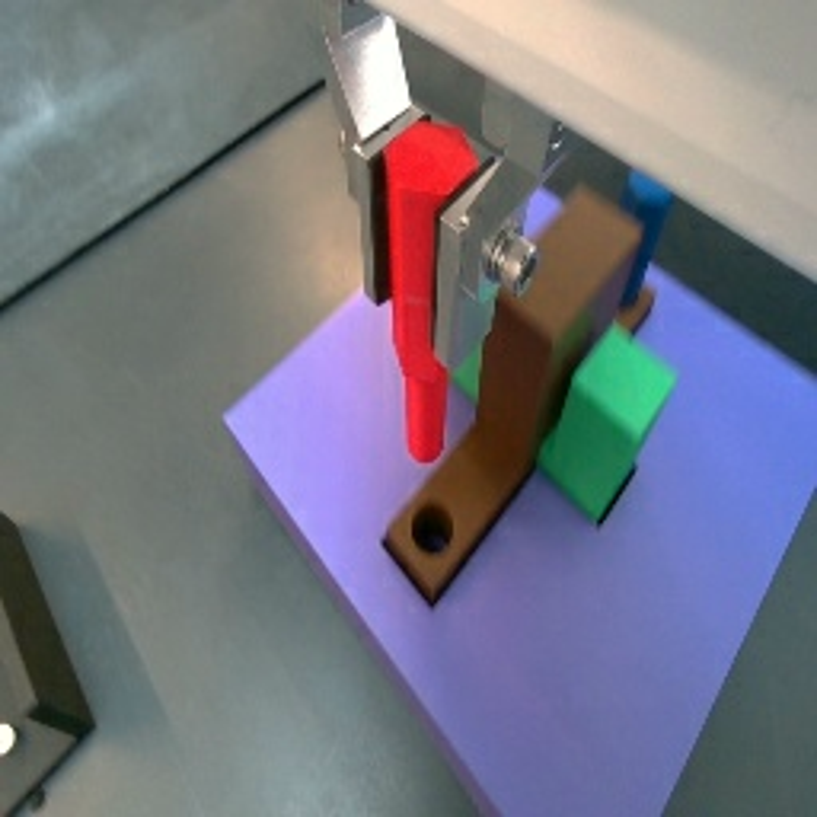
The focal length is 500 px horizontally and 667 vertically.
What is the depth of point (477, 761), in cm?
18.8
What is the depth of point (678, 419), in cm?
24.9
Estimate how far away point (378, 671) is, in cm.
25.4
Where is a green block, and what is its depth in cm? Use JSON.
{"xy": [620, 390], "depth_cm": 19.2}
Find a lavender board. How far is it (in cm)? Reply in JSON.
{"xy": [572, 665], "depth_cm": 20.1}
